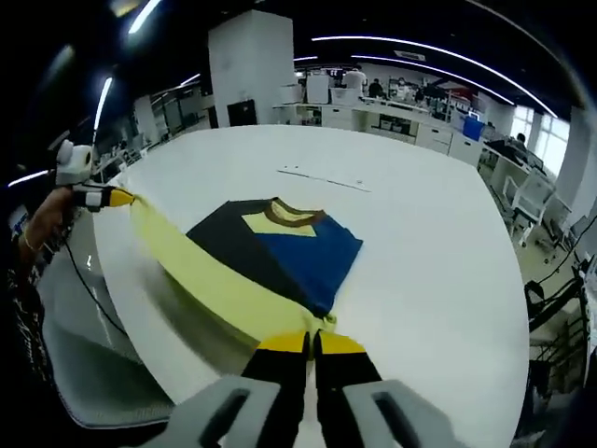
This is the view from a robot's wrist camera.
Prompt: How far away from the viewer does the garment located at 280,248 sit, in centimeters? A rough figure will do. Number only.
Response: 33

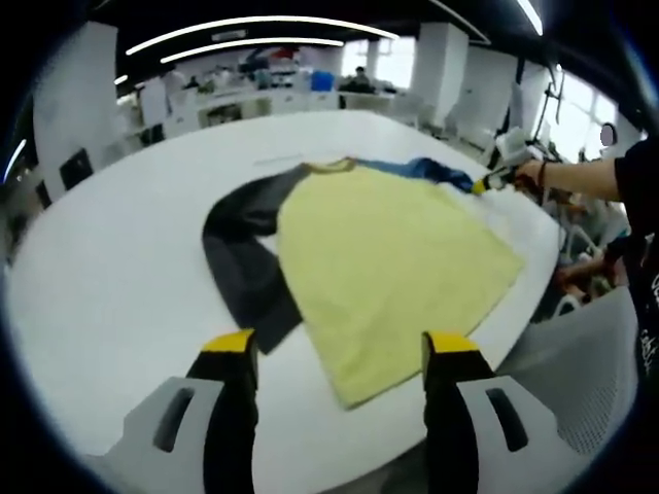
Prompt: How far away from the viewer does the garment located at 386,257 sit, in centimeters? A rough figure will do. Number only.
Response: 27

